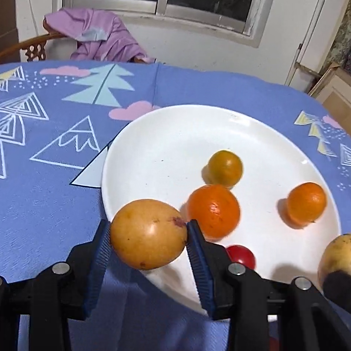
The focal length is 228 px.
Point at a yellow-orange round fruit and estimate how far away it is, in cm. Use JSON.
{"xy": [148, 233], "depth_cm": 10.3}
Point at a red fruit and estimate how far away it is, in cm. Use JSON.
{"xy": [241, 256], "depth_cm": 14.7}
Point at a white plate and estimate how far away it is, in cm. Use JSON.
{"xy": [173, 137], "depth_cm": 26.4}
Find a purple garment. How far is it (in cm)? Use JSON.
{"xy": [100, 34], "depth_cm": 78.3}
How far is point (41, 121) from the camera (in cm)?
27.5
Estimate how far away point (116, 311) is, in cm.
14.2
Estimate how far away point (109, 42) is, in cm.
79.3
